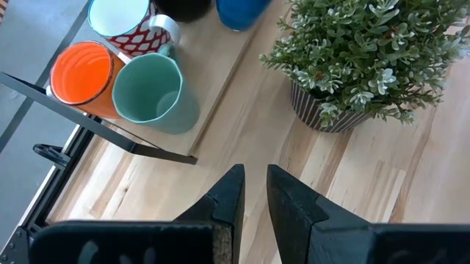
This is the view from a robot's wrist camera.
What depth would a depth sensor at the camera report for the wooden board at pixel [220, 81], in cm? 37.3 cm
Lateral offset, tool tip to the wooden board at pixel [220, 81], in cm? left by 3.6 cm
